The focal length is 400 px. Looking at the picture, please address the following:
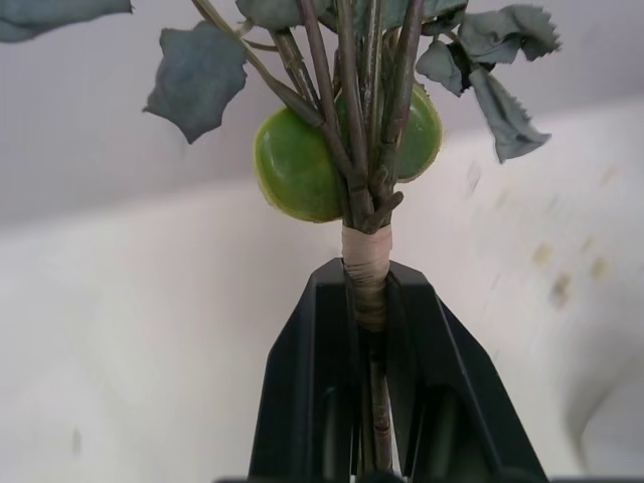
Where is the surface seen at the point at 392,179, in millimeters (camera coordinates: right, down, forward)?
(15, -13, 83)

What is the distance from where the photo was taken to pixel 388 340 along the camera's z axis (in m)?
0.08

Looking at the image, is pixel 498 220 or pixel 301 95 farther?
pixel 498 220

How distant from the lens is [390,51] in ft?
0.26

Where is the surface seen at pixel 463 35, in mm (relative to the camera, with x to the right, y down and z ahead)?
(35, -51, 97)

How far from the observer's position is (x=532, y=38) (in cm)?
9.7

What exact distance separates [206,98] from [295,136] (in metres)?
0.02

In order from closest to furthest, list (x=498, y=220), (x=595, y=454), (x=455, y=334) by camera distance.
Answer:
(x=455, y=334), (x=595, y=454), (x=498, y=220)

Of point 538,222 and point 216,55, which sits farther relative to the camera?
point 538,222

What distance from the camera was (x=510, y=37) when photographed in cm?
9.8

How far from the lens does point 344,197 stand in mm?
84

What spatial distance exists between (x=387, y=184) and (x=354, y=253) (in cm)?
1.6

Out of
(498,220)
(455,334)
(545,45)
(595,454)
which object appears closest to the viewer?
(455,334)

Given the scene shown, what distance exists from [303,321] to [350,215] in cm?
2.6

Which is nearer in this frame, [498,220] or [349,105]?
[349,105]

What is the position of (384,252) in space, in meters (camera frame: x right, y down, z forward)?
(0.014, 0.002, 0.086)

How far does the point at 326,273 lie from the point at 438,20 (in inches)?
2.63

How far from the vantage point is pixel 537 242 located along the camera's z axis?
0.837 feet

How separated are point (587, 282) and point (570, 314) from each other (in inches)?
1.10

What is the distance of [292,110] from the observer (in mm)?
83

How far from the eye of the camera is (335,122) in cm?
8.1

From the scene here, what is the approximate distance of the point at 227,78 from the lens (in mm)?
84

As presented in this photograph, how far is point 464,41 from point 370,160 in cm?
4.5
